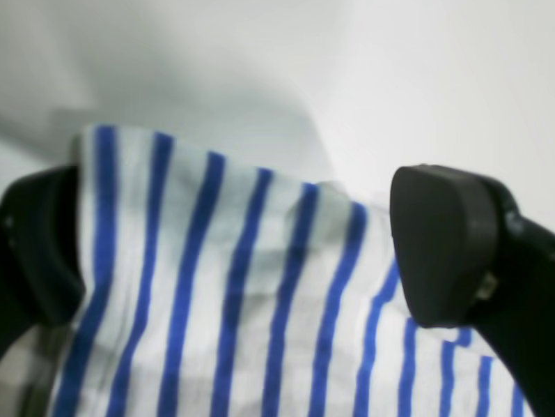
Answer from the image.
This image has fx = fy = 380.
Straight-line distance, the surface at column 134, row 316 to the surface at column 377, row 249: four inches.
Straight-line distance, the surface at column 449, row 387 to the surface at column 19, row 161: eight inches.
Straight-line distance, the surface at column 30, row 51 to the surface at column 374, row 207: five inches.
From where the picture was taken, the surface at column 42, row 146 is about five inches away.
Comparing how far the surface at column 19, row 161 and the surface at column 374, row 207 are from the camera, the nearer is the surface at column 19, row 161.
The distance from the camera to the surface at column 377, row 249 is six inches.
